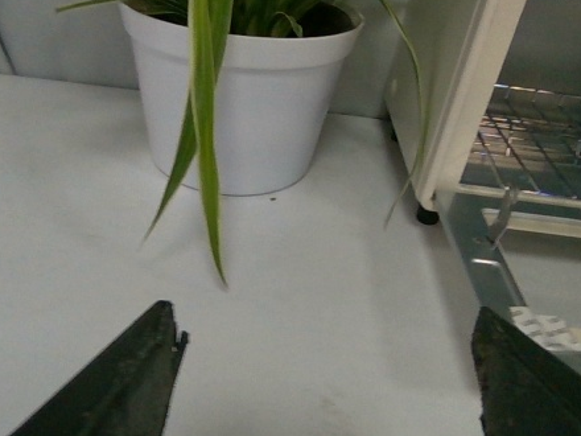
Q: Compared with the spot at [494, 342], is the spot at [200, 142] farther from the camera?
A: yes
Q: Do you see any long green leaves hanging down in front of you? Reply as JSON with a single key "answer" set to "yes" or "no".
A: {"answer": "yes"}
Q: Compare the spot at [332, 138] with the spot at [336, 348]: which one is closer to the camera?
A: the spot at [336, 348]
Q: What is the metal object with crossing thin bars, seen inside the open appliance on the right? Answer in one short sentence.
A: It is a wire rack.
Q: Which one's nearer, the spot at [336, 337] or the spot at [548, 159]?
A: the spot at [336, 337]
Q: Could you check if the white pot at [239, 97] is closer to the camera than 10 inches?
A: no
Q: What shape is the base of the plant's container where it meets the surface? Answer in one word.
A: Round
